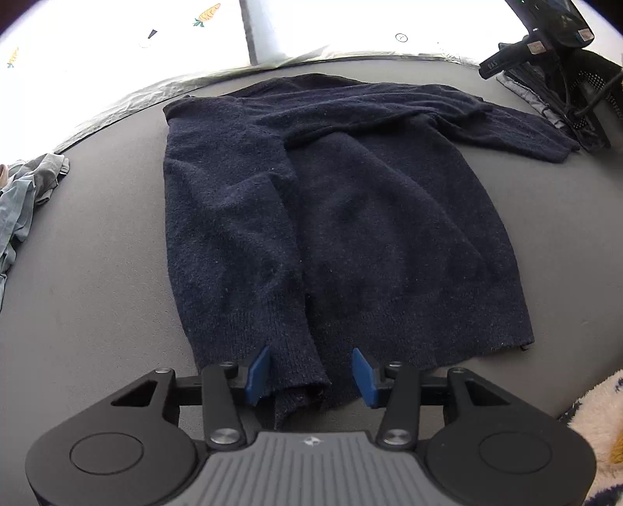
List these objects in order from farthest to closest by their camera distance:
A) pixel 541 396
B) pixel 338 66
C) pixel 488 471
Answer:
pixel 338 66 → pixel 541 396 → pixel 488 471

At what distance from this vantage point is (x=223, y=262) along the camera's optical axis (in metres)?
0.217

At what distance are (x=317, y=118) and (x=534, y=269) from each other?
1.001 ft

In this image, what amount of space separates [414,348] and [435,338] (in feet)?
0.065

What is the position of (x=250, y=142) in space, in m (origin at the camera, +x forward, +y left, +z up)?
(0.309, 0.071, 0.166)

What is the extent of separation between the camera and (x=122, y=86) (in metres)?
0.444

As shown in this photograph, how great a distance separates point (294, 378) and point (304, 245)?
0.115 metres

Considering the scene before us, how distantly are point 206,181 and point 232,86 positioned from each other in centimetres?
36.4

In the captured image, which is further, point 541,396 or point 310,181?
point 310,181

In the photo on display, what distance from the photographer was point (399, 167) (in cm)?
30.1

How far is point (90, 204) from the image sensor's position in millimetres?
336

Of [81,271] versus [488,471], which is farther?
[81,271]

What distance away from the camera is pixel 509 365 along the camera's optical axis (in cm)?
19.4

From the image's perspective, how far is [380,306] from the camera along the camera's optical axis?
0.699ft

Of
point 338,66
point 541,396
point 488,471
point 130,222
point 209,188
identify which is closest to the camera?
point 488,471

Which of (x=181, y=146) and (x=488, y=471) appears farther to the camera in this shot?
(x=181, y=146)

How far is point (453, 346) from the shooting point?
0.196m

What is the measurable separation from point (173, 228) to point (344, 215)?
0.165 meters

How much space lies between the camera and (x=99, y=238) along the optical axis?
0.298 metres

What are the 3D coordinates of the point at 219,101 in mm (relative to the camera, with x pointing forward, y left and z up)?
(368, 141, 279)

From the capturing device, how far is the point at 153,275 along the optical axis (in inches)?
10.31

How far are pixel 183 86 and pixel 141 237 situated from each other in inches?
17.23

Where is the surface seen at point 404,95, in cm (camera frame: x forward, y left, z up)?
(35.5, -14.1, 28.4)
